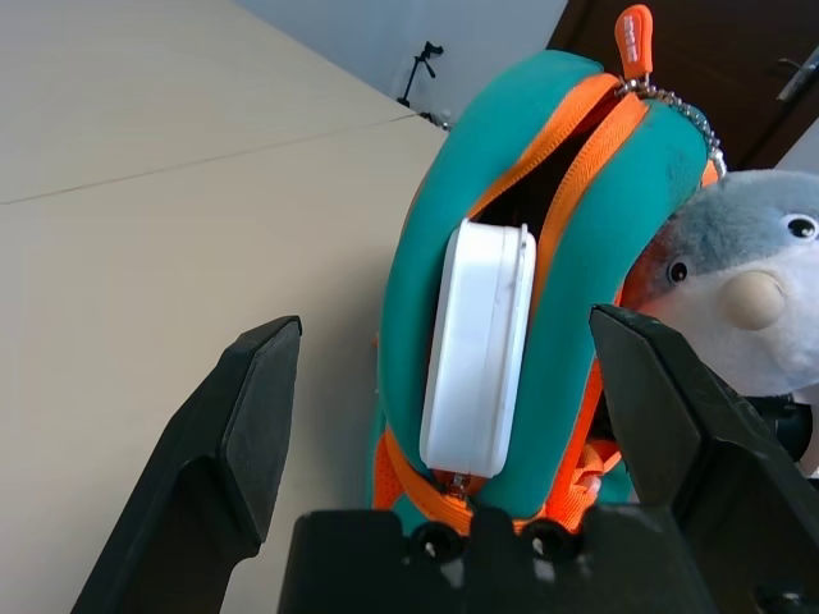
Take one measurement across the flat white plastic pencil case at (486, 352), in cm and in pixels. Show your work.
Actual size ~ 2.9 cm
Endpoints: (433, 345), (521, 357)
Size in pixels = sqrt((521 - 433)**2 + (357 - 345)**2) = 89 px
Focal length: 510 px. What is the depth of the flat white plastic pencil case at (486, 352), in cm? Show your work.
Distance from the camera = focal length * actual size / size in pixels = 510 * 2.9 / 89 = 16.6 cm
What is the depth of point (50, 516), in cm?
23.3
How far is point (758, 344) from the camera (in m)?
0.157
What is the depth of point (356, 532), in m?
0.064
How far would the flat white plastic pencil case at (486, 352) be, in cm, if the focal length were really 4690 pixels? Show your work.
Distance from the camera = focal length * actual size / size in pixels = 4690 * 2.9 / 89 = 152.8 cm
